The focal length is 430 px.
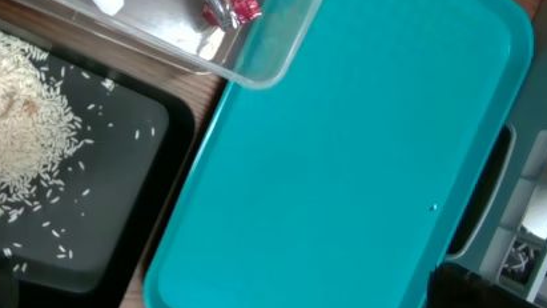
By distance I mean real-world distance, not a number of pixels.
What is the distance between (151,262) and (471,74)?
14.63 inches

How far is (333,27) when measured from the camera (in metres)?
0.386

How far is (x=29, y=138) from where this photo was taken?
0.289 metres

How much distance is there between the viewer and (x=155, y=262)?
1.104 ft

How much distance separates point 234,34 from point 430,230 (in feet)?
1.000

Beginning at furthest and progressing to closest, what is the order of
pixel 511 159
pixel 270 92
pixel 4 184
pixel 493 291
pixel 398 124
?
pixel 511 159 → pixel 398 124 → pixel 270 92 → pixel 4 184 → pixel 493 291

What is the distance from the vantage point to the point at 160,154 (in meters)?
0.337

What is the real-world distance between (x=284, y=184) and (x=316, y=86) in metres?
0.093

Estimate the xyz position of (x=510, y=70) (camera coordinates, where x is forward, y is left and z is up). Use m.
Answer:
(0.488, -0.253, 0.091)

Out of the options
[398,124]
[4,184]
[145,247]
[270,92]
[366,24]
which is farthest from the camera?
[398,124]

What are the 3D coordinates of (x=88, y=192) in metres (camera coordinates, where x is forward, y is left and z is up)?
(0.318, 0.141, -0.030)

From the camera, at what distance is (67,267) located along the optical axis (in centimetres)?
32.4

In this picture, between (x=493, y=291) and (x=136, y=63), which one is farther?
(x=136, y=63)

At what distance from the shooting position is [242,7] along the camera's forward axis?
29.5cm

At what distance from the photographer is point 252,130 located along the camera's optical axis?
37.0 cm

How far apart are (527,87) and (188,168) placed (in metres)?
0.375

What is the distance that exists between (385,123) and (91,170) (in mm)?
275

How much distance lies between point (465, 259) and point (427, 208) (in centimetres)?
5.9

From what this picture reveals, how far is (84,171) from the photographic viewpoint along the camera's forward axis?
313 millimetres

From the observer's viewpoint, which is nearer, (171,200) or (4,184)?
(4,184)

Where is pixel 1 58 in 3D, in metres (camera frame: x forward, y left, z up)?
(0.270, 0.184, 0.065)

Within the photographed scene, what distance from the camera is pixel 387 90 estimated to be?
42.7 cm
